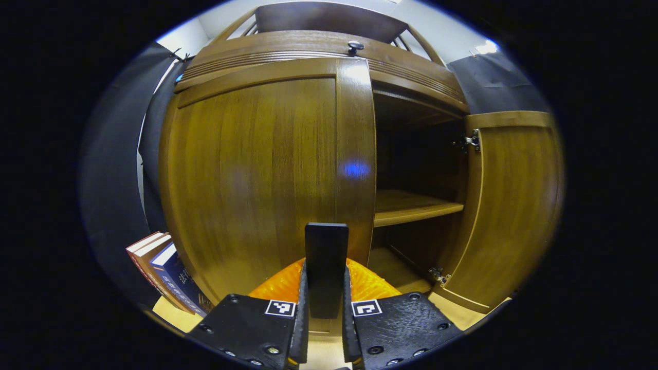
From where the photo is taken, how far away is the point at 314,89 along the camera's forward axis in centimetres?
12.5

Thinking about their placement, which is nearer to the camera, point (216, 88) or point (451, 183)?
point (216, 88)

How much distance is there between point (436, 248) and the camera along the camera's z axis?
32.2 cm

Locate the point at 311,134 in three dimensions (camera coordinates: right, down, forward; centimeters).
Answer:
(-1.3, -5.2, 13.6)

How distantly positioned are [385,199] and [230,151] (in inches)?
12.35

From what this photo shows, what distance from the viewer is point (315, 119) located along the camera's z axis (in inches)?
5.20

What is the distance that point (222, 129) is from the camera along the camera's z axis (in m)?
0.14

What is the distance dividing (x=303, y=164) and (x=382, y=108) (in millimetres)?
228

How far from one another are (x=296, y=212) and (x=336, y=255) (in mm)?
60

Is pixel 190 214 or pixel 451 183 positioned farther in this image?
pixel 451 183

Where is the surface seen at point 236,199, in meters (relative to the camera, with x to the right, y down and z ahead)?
(-0.091, 0.014, 0.147)

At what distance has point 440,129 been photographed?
0.30 meters

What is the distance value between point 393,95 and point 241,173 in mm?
233

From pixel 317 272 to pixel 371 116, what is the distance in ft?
0.49

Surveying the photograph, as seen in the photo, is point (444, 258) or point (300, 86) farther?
point (444, 258)

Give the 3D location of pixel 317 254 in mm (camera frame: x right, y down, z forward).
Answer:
(-6, 56, 111)

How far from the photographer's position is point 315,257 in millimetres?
111

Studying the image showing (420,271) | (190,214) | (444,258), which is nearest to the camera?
(190,214)

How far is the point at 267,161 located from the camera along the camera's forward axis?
14.3 cm

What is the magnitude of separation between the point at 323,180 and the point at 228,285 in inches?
8.93

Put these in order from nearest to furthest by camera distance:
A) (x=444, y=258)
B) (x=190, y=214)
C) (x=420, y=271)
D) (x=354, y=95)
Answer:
(x=354, y=95) → (x=190, y=214) → (x=444, y=258) → (x=420, y=271)

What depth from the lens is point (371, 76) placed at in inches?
6.70

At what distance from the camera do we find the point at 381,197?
367 millimetres
